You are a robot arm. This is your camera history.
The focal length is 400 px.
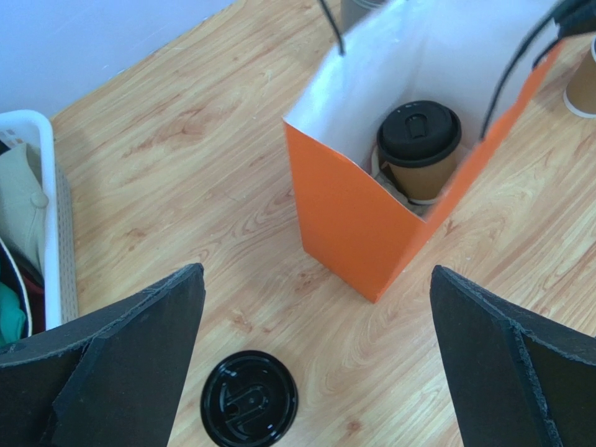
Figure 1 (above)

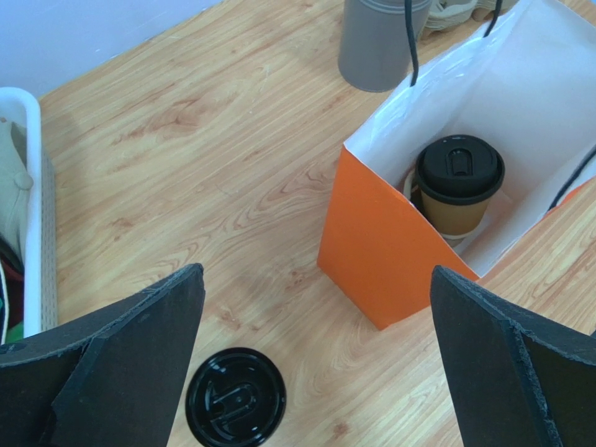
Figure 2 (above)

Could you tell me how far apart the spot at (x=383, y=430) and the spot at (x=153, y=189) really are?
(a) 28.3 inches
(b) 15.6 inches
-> b
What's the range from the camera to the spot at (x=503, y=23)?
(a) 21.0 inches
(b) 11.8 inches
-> b
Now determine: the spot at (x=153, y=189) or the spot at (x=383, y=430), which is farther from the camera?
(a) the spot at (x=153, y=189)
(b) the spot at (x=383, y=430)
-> a
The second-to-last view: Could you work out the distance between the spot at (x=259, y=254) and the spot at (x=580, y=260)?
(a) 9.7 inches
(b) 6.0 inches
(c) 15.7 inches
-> c
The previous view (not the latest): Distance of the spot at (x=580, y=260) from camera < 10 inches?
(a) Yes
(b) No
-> b
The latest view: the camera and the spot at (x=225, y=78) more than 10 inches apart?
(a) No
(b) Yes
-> b
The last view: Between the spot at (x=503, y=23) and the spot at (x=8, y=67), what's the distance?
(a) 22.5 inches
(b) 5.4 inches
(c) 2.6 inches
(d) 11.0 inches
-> a
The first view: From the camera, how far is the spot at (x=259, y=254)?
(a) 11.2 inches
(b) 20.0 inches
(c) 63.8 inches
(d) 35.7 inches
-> b
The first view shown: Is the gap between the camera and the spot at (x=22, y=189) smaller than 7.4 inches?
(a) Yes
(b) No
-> b
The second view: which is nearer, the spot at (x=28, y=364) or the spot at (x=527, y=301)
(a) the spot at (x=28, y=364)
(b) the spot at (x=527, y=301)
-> a
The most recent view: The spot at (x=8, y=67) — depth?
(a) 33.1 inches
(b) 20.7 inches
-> b
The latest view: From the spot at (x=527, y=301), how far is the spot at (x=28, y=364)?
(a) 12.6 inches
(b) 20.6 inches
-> b
